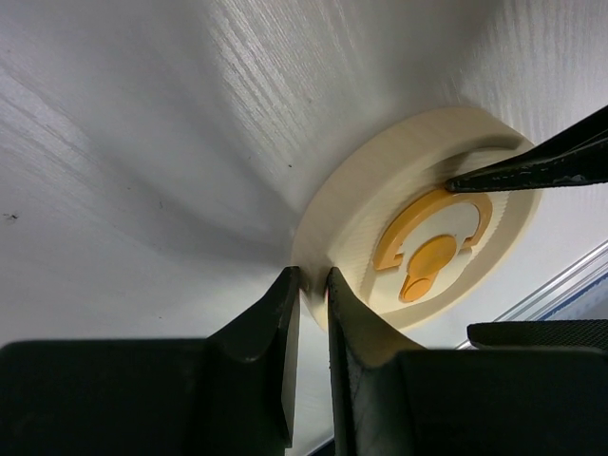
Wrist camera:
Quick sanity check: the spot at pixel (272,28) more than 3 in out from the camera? yes
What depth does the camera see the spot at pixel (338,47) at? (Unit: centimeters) 10.2 cm, roughly.
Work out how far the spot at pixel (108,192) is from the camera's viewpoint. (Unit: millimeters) The spot at pixel (108,192) sits about 102 mm away.
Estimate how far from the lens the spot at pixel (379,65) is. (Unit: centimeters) Maybe 11.1 cm.
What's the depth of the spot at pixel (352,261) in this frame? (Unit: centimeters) Its depth is about 14.4 cm.
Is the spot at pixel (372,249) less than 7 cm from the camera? no
